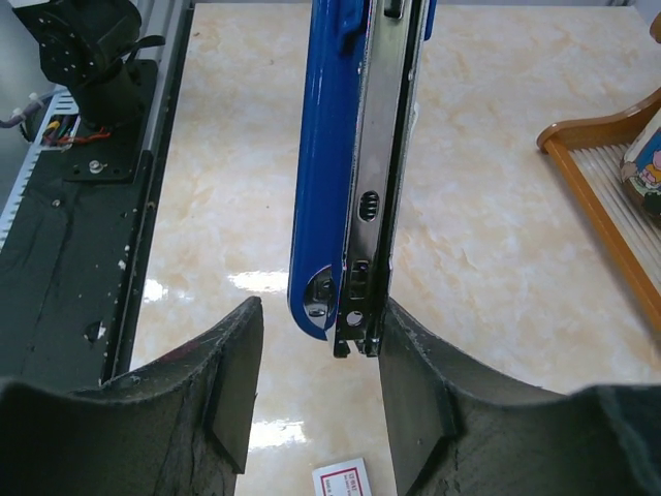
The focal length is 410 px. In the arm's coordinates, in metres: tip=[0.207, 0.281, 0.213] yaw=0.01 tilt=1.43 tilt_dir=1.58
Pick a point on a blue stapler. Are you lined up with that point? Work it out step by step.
Blue stapler: at (366, 41)
Where the gripper would land if it went straight down: (320, 306)
Offset right in the picture ≈ 0.007 m
Offset up in the picture ≈ 0.041 m
Picture right, in the arm's axes = (cos(yaw), sin(yaw)) = (cos(0.01), sin(0.01)) = (1.000, 0.010)
Picture up, in the arm's axes = (-sin(yaw), cos(yaw)) = (-0.010, 1.000)
Move = offset right × picture right + offset up × picture up = 0.007 × (1.000, 0.010) + 0.041 × (-0.010, 1.000) = (0.007, 0.041) m
Goal = tip + move = (0.207, 0.281) + (0.007, 0.041) = (0.214, 0.322) m
Distance to move = √(0.007² + 0.041²) = 0.042 m
Lined up (within 0.02 m)? 0.042 ≥ 0.02, so no
